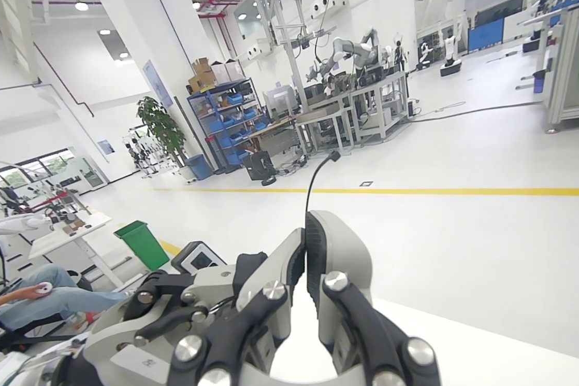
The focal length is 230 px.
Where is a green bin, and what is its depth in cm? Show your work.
Location: (135, 234)
Opposite edges: (134, 252), (152, 234)
Span in the image = sqrt((152 - 134)**2 + (252 - 234)**2) = 25 px
Real span ~ 24.2 cm
Distance from the camera = focal length * real span / span in the image = 230 * 24.2 / 25 = 222.6 cm
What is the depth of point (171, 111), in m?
4.314
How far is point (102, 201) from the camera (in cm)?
525.6
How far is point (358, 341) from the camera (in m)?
0.070
